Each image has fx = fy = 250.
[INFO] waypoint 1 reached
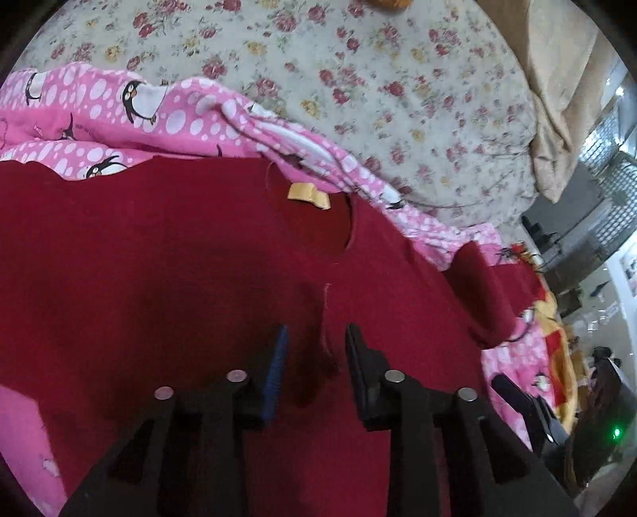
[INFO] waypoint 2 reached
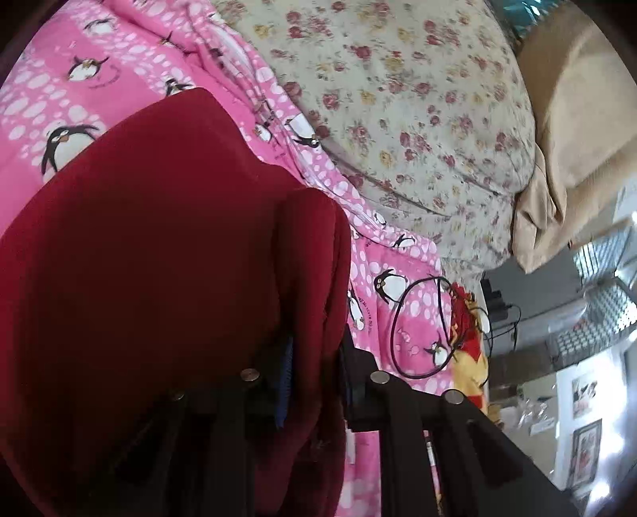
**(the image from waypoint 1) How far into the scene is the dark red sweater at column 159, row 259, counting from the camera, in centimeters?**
I'd estimate 12.6 cm.

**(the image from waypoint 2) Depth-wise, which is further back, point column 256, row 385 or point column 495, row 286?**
The farther one is point column 495, row 286.

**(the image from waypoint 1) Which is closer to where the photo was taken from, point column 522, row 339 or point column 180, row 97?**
The nearer one is point column 180, row 97.

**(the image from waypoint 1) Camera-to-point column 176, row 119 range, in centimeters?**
Approximately 16.3 cm.

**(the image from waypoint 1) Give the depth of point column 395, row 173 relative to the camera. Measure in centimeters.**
Around 29.2 cm.

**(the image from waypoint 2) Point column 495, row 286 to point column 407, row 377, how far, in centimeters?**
The distance is about 63.6 cm.

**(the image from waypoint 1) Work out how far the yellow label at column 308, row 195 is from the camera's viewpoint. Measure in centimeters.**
Roughly 23.7 cm from the viewpoint.

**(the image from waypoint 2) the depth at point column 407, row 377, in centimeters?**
It's roughly 26.2 cm from the lens.

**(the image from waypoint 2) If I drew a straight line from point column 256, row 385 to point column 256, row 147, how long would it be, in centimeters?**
23.6 cm

